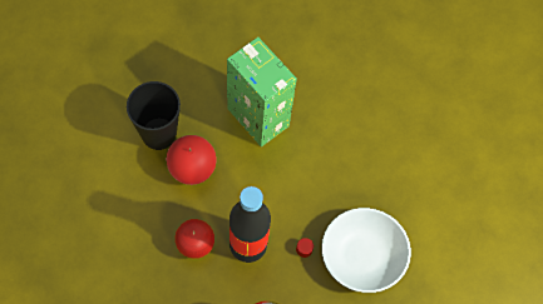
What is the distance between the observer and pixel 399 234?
1.33 metres

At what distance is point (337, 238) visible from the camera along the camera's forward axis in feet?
4.39

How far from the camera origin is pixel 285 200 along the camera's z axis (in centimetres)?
137.1

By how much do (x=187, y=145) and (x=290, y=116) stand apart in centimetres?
18.0

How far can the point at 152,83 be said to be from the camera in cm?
132.0

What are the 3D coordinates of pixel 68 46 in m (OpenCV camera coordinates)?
(-0.356, -0.186, 1.462)

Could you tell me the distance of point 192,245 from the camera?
1.28 meters

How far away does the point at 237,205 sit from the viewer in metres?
1.19

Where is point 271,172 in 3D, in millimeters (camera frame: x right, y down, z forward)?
(0, 33, 1389)

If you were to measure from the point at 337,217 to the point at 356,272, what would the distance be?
9.2cm

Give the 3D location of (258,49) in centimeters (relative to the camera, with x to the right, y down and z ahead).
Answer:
(-1.9, -15.4, 127.5)

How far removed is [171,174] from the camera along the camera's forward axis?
1346mm

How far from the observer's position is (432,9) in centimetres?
151.8

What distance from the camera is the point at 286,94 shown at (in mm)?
1285
